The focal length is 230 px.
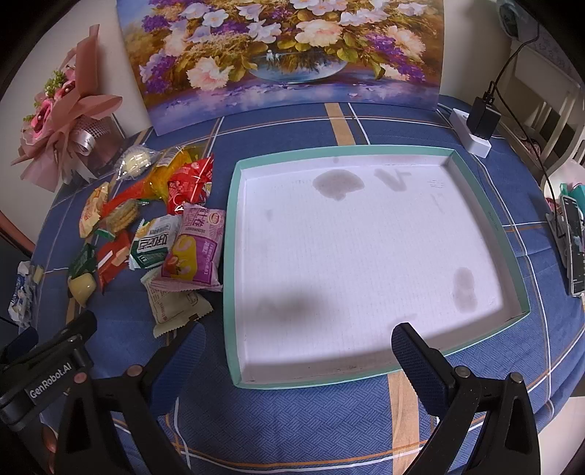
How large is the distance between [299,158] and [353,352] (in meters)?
0.21

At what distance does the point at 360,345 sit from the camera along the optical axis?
0.17 m

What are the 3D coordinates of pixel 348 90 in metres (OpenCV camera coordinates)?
(0.096, -0.303, 0.319)

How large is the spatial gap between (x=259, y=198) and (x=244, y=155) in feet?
0.31

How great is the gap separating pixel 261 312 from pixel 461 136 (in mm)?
428

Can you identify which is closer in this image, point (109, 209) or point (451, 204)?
point (451, 204)

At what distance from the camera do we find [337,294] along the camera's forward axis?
0.634 feet

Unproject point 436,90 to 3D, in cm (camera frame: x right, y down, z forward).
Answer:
(27.8, -33.0, 28.8)

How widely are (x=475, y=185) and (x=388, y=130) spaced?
16.2 centimetres

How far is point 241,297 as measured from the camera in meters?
0.20

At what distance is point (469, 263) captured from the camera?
7.49 inches

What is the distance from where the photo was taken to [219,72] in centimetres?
28.0

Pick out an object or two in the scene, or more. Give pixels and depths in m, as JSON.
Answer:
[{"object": "empty teal-rimmed tray", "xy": [229, 256], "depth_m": 0.191}]

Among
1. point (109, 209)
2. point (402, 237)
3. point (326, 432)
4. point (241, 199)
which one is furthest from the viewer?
point (109, 209)

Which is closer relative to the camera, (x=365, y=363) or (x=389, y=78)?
(x=365, y=363)

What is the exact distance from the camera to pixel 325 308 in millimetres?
189

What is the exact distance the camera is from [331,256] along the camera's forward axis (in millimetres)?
209

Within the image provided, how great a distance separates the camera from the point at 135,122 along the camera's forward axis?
38.0 centimetres
